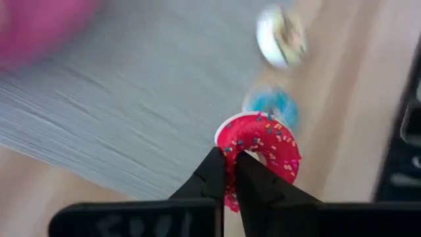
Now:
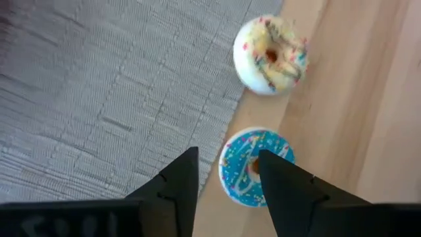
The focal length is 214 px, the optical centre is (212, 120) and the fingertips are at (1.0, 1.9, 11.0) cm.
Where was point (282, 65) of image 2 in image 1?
[292, 44]
